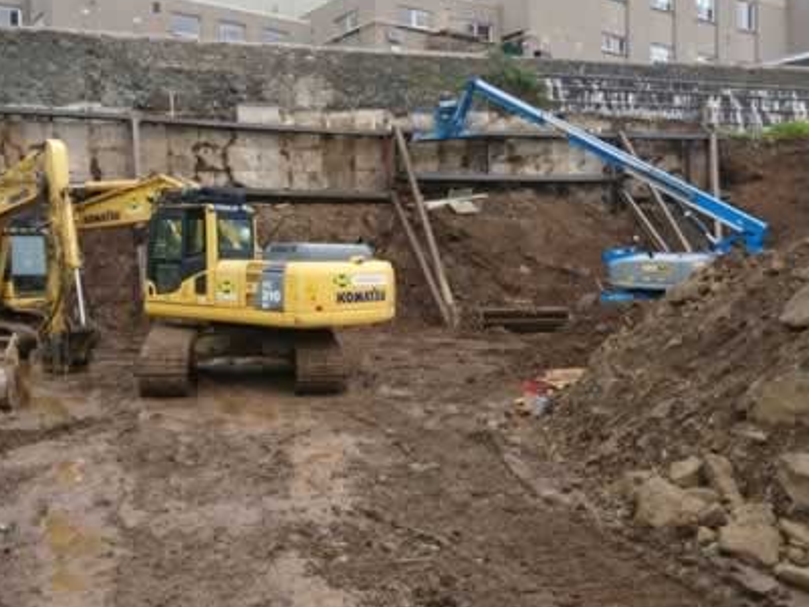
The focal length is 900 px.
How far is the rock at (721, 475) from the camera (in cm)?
498.0
